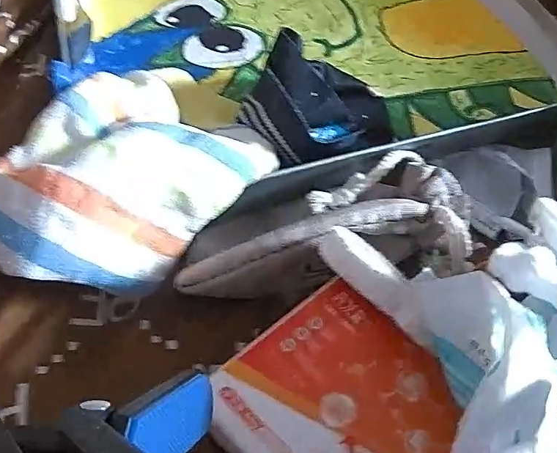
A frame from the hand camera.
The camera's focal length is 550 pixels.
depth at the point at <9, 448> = 0.079 meters
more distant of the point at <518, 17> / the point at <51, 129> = The point at <518, 17>
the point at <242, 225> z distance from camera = 0.259 meters
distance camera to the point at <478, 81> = 0.365 meters
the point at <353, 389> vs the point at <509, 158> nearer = The point at <353, 389>
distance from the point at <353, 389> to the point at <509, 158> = 0.188 meters
